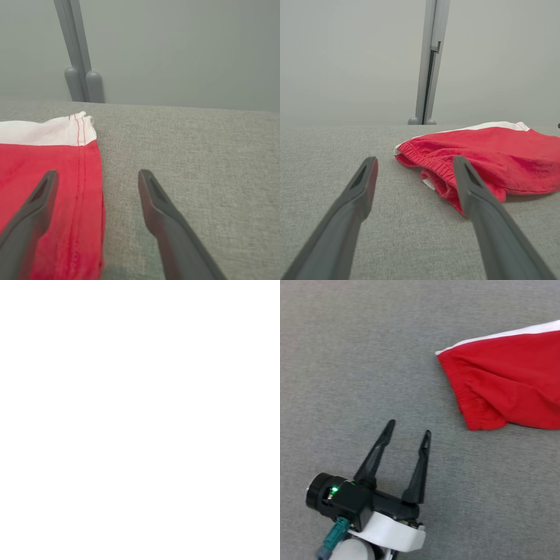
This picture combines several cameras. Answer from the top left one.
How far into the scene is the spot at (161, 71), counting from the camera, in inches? That's 19.4 in.
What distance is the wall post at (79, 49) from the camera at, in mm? It's about 491 mm away.
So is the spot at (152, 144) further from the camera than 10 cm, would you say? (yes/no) yes
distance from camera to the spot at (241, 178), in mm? I'd estimate 155 mm.
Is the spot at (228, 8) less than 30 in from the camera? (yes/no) yes
